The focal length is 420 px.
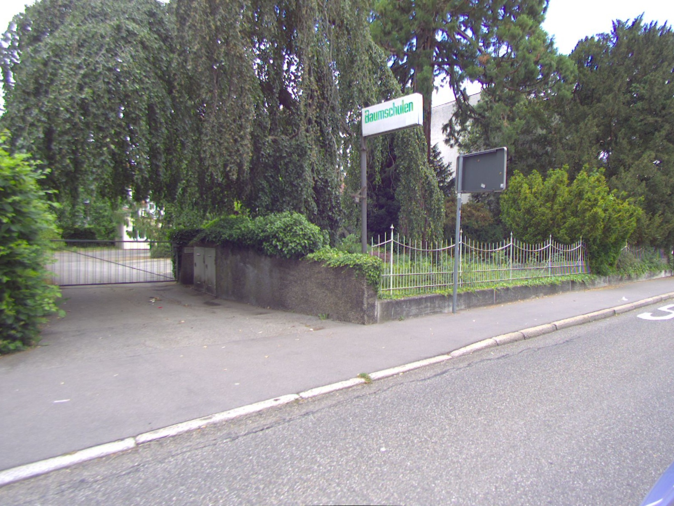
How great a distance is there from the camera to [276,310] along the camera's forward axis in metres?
8.55

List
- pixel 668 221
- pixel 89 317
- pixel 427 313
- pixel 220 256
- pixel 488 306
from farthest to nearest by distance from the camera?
pixel 668 221
pixel 220 256
pixel 488 306
pixel 427 313
pixel 89 317

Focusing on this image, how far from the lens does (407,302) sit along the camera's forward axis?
7943 millimetres

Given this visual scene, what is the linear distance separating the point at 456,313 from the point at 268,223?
4.19 meters

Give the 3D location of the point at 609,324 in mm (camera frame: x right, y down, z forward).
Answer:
(5593, 1402, 8365)

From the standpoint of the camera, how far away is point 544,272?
39.3ft

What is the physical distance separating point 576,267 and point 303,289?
10.3m

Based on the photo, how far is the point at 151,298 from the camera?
9622 mm

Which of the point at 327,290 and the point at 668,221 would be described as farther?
the point at 668,221

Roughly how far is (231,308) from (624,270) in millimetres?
14626

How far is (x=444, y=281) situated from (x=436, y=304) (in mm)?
2168

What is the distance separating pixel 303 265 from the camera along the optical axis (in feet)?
27.2

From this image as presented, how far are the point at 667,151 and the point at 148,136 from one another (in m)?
20.4

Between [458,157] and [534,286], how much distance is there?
4.62m

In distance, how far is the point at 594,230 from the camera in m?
13.4

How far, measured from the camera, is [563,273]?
12.5 meters

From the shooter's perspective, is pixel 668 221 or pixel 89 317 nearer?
pixel 89 317

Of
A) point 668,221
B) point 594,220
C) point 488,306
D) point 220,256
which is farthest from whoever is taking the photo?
point 668,221

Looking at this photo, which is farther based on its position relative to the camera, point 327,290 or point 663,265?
point 663,265

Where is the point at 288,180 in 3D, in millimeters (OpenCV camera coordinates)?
(-1069, -1541, 9318)

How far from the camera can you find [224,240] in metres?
9.66

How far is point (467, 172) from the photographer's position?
8.43 metres

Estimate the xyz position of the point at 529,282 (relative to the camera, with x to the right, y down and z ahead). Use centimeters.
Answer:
(510, 76, 1086)
